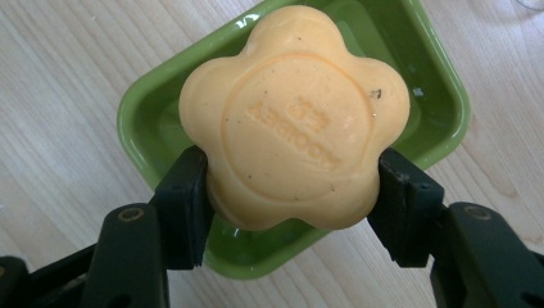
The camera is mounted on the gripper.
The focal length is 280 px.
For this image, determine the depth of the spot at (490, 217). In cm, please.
6.4 centimeters or so.
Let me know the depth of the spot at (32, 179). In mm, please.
Looks like 136 millimeters.
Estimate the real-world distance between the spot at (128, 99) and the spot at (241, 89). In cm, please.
Roughly 5.5 centimeters.
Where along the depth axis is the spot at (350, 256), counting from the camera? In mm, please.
About 153 millimeters.
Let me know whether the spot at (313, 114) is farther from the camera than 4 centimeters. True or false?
true
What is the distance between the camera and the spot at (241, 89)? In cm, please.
Close to 6.6 centimeters.
